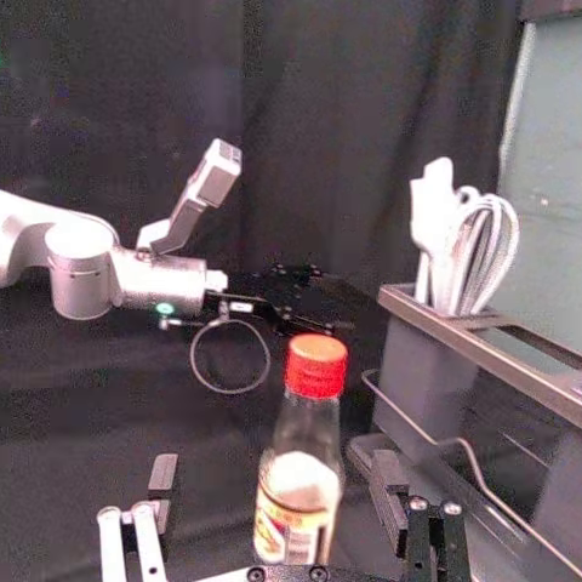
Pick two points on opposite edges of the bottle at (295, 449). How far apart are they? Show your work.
True span ≈ 3.5 cm
Opposite edges: (272, 447), (340, 453)
Apparent span = √((340 − 272)² + (453 − 447)²) = 68 px
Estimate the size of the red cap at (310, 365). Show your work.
True span ≈ 2.8 cm
Opposite edges: (288, 362), (344, 370)
Apparent span = √((344 − 288)² + (370 − 362)²) = 57 px
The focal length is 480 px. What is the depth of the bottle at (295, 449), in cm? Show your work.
Distance = focal length × true span ÷ apparent span = 480 × 3.5 ÷ 68 = 24.7 cm
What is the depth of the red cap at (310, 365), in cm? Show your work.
Distance = focal length × true span ÷ apparent span = 480 × 2.8 ÷ 57 = 23.6 cm
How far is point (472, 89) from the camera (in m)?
0.855
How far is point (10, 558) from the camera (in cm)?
30.6
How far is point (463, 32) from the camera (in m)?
0.824
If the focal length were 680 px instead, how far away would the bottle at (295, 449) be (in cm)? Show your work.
Distance = focal length × true span ÷ apparent span = 680 × 3.5 ÷ 68 = 35.0 cm
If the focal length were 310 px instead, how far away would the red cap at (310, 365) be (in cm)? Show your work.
Distance = focal length × true span ÷ apparent span = 310 × 2.8 ÷ 57 = 15.2 cm
